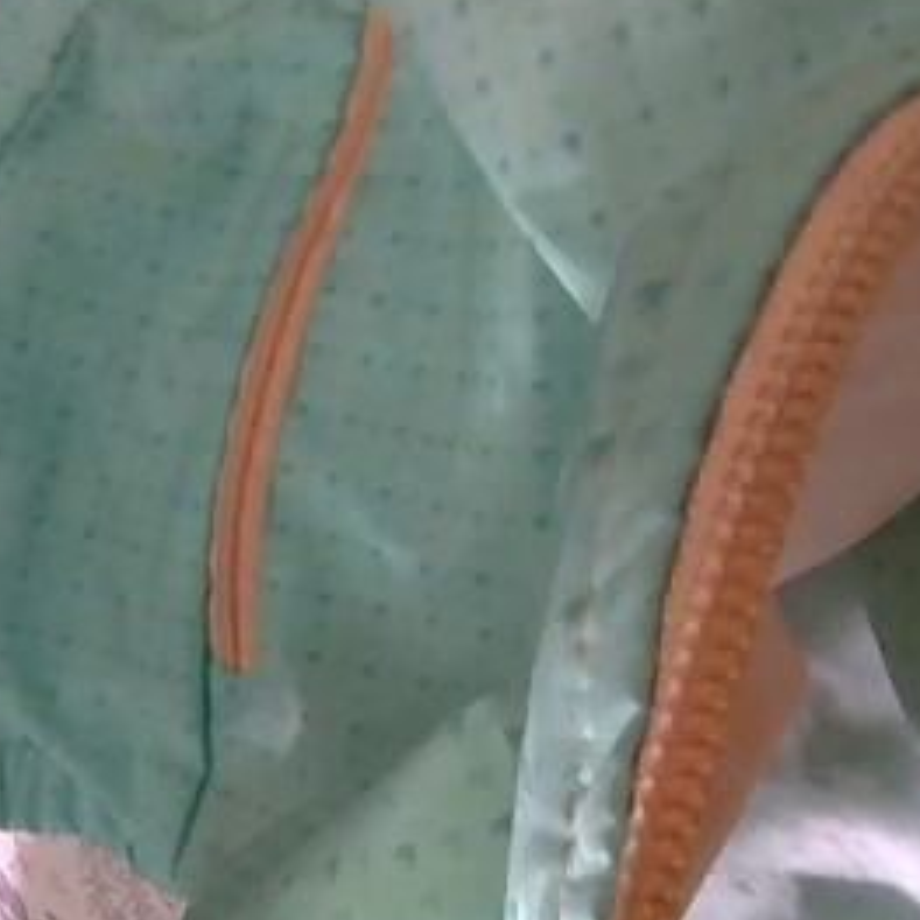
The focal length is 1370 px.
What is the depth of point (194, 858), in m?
0.243
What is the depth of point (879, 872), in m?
0.185
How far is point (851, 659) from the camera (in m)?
0.180
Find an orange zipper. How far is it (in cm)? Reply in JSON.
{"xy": [292, 292], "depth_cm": 23.3}
